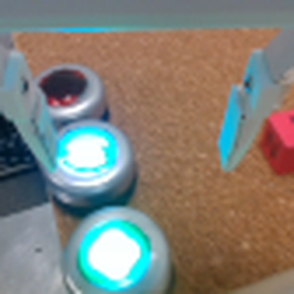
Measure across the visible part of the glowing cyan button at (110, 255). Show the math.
Real size ~ 4.4 cm
Edges: (78, 255), (148, 255)
Size in pixels = 148 - 78 = 70 px
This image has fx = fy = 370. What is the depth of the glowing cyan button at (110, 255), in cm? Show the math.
Depth = focal length * real size / size in pixels = 370 * 4.4 / 70 = 23.3 cm
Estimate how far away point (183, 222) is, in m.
0.28
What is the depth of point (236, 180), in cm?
29.6
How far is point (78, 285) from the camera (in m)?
0.22
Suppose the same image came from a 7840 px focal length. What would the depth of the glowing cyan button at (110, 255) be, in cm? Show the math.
Depth = focal length * real size / size in pixels = 7840 * 4.4 / 70 = 492.8 cm
